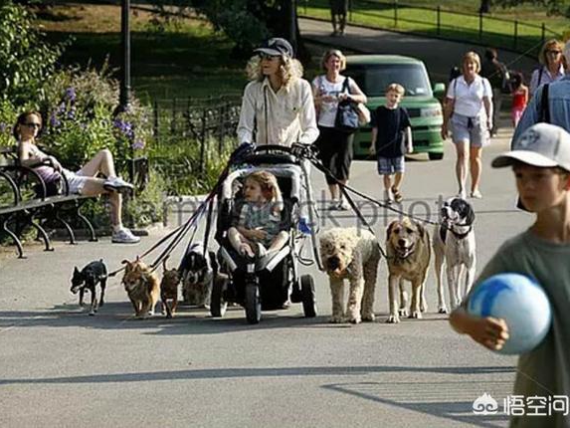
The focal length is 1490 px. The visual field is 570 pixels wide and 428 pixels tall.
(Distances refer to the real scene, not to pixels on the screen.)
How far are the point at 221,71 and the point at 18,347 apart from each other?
3629 centimetres

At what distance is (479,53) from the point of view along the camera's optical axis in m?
53.1

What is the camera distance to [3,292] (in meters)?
12.8

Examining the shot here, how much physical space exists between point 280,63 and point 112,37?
39.3 metres

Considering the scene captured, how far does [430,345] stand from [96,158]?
6.05 meters

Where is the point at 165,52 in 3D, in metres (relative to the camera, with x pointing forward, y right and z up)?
(50.71, -4.06, 5.49)

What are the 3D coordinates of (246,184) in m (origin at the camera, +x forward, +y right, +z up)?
(11.64, -0.30, 0.23)

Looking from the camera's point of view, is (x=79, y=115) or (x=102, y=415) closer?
(x=102, y=415)

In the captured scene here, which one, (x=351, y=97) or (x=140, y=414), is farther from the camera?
(x=351, y=97)

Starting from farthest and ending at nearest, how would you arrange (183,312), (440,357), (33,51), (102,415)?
(33,51)
(183,312)
(440,357)
(102,415)

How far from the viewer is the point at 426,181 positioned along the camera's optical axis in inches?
883

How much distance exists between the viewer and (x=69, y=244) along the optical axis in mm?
15427

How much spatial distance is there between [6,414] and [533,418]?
4.21 meters

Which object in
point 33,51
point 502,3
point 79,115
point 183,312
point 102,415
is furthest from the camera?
point 502,3

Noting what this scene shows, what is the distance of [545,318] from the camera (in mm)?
5020

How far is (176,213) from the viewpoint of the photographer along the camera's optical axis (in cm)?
1786

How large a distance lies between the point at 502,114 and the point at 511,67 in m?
11.6

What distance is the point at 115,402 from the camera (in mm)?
8913

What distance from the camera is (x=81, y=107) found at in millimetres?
18357

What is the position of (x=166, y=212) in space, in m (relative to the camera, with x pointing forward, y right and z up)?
(17.15, -1.36, 0.02)

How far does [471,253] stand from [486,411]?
2989 mm

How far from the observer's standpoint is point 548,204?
5142mm

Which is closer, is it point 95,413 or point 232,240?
point 95,413
